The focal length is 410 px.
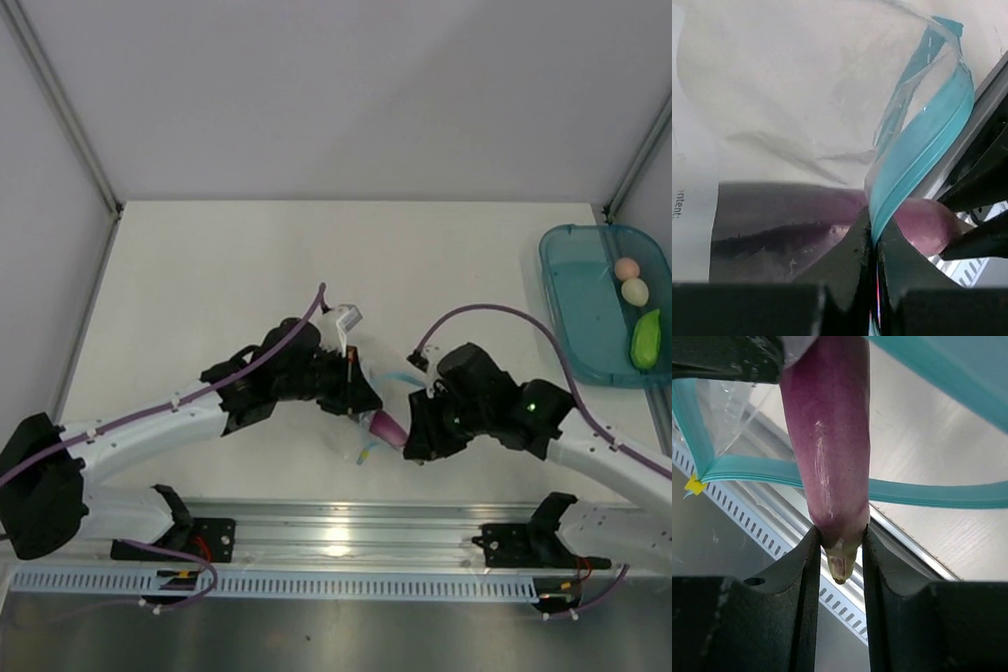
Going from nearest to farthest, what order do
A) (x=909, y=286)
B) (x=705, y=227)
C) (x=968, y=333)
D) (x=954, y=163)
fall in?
(x=968, y=333), (x=909, y=286), (x=705, y=227), (x=954, y=163)

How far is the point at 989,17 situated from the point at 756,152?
32.1 centimetres

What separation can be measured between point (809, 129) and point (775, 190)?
0.053m

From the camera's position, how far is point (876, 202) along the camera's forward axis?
119 mm

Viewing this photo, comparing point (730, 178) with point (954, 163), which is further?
point (954, 163)

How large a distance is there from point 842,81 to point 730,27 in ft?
0.309

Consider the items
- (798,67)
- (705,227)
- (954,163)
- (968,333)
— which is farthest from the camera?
(954,163)

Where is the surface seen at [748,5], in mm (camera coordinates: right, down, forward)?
(-64, -115, 290)

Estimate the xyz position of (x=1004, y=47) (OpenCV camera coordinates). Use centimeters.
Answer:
(19.9, -14.6, 46.9)

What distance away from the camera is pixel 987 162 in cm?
20.2

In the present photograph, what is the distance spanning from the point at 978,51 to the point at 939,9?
74 millimetres

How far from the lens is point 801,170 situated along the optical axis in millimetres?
311

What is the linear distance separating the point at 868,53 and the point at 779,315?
0.325 meters

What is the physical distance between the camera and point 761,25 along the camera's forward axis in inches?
11.72

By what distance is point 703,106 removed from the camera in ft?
0.910

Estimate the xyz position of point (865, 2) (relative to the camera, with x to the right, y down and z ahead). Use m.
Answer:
(0.022, -0.139, 0.337)

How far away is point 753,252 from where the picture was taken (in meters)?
0.287

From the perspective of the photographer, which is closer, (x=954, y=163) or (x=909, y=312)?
(x=909, y=312)

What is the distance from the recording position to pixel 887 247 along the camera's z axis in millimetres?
102

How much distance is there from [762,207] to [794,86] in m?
0.095

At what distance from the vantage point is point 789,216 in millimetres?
303

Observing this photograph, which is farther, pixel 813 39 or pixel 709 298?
pixel 813 39

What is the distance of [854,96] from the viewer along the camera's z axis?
0.333m
